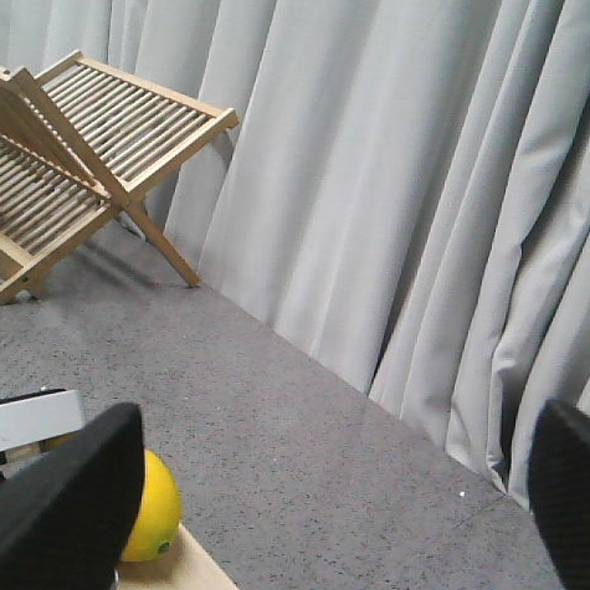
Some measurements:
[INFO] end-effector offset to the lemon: left by 11.7 centimeters, down by 20.7 centimeters, forward by 21.0 centimeters
